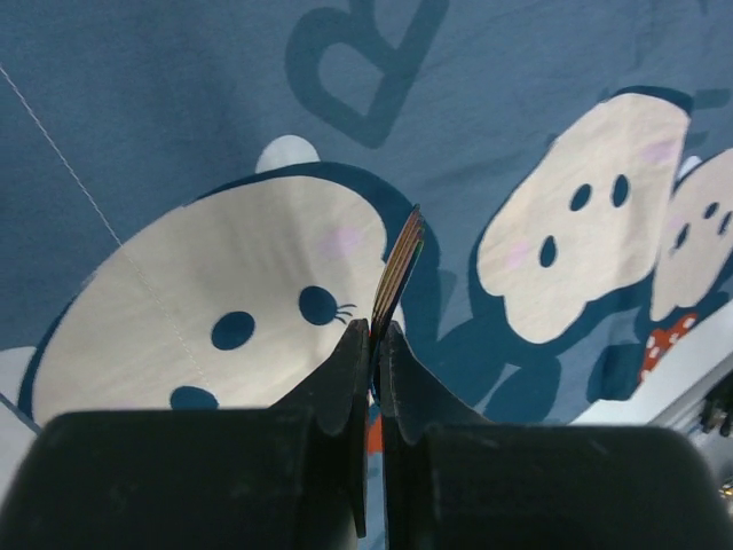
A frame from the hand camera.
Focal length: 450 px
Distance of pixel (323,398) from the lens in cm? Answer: about 8.4 centimetres
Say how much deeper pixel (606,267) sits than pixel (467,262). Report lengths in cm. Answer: about 6.5 centimetres
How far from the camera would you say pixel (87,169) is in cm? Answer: about 11.6 centimetres
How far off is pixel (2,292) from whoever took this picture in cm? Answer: about 11.8 centimetres
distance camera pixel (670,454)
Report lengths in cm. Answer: about 3.2 centimetres
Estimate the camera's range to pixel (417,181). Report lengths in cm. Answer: about 17.1 centimetres
